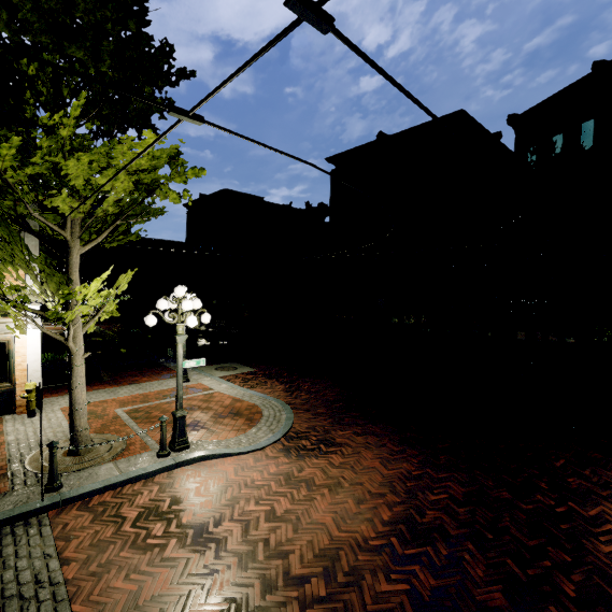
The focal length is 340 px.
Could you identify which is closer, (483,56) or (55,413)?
(55,413)

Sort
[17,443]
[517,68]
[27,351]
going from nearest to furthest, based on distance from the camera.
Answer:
[17,443] → [27,351] → [517,68]

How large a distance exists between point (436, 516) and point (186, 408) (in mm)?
7464

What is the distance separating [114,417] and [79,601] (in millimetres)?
6104

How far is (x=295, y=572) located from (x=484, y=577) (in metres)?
2.57

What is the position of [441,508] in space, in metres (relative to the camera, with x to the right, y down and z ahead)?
(2.43, 3.62, 6.15)

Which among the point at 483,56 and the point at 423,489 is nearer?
the point at 423,489

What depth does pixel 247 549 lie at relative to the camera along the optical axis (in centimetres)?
503

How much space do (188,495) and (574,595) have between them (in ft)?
19.5

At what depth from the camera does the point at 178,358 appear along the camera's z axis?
7675mm

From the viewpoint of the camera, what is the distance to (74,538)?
203 inches

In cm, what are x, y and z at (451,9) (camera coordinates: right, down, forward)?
(3314, -6777, 7936)

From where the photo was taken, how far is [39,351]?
381 inches

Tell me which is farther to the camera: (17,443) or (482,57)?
(482,57)

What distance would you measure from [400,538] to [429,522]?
2.36 feet

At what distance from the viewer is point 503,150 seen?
88.0 feet

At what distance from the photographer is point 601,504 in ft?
20.9

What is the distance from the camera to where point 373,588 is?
4419mm

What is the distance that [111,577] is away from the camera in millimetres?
4477

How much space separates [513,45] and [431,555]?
10160 cm

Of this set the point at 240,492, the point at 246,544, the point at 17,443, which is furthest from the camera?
the point at 17,443

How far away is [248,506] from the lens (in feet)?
19.8

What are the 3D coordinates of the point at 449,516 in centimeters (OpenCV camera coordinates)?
(246, 363, 591)
